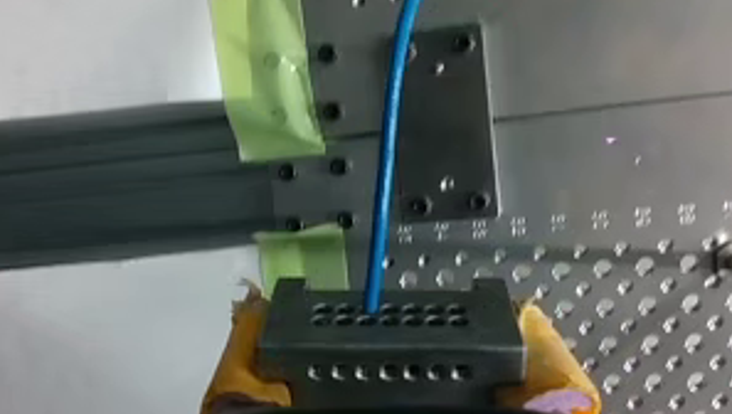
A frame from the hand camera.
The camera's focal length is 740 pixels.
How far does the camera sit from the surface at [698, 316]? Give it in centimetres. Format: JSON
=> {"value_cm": 36.1}
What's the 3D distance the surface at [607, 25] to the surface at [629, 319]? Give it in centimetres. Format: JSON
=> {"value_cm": 14.5}
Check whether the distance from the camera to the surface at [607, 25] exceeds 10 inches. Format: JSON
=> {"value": true}
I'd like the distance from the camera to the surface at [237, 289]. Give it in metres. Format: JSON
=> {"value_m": 0.422}
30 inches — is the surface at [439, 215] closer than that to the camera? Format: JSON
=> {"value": true}
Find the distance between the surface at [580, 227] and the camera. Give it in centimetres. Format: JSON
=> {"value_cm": 37.1}
